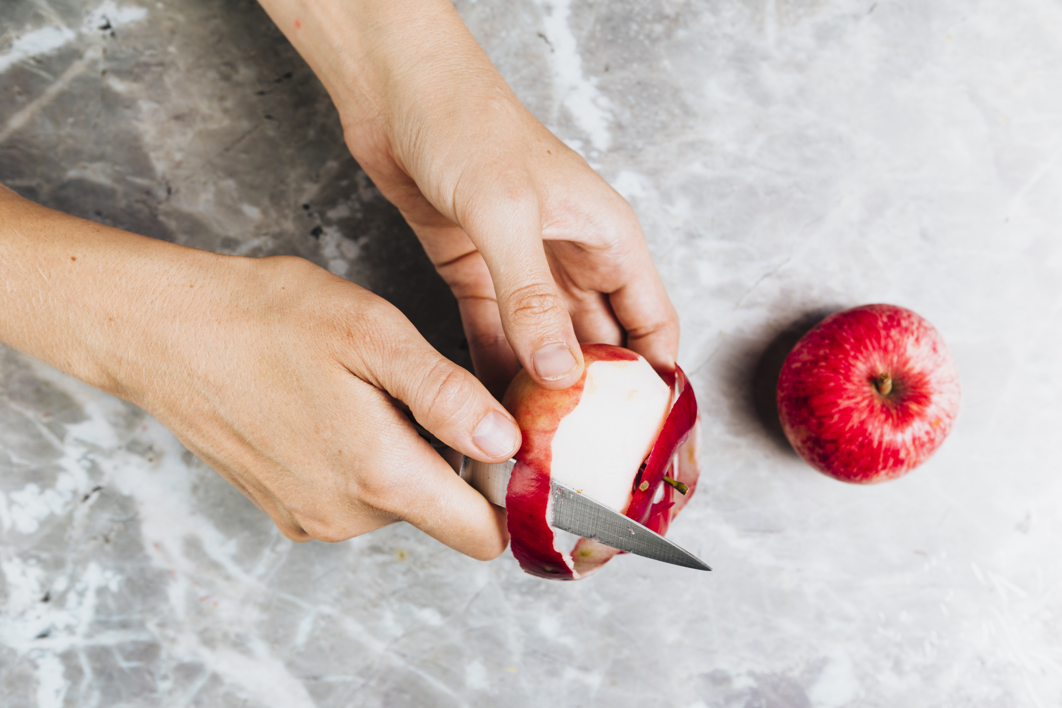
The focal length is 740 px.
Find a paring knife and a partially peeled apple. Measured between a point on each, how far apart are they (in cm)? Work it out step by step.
Paring knife: at (582, 515), depth ≈ 25.8 cm
Partially peeled apple: at (600, 454), depth ≈ 26.0 cm
Gap across the image ≈ 2.2 cm
Depth gap = 26.0 - 25.8 = 0.2 cm
Distance = √(gap across the image² + depth gap²) = √(2.2² + 0.2²) = 2.2 cm
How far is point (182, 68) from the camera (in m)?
0.338
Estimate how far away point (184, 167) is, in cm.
34.0
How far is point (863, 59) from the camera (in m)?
0.353
